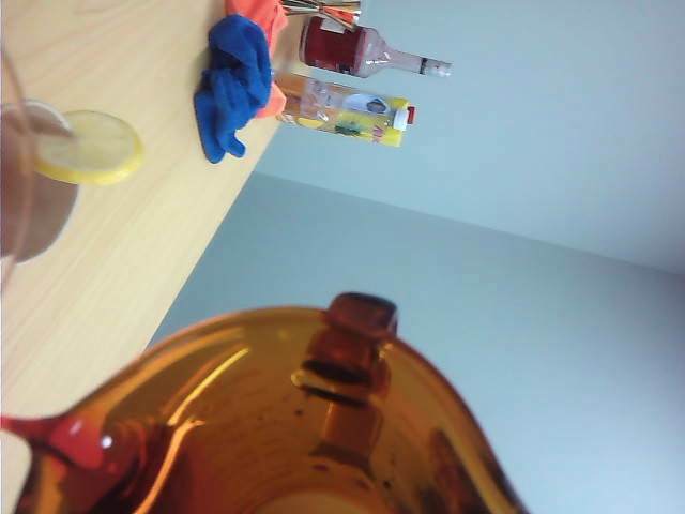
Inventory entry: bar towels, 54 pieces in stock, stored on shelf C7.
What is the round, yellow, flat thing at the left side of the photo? A slice of lemon
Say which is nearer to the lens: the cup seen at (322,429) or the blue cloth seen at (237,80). cup
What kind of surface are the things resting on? They are on a light wood-coloured tabletop.
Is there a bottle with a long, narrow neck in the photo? Yes, a bottle with a long, narrow neck is near the top.
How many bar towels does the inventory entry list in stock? The entry lists 54 pieces in stock.
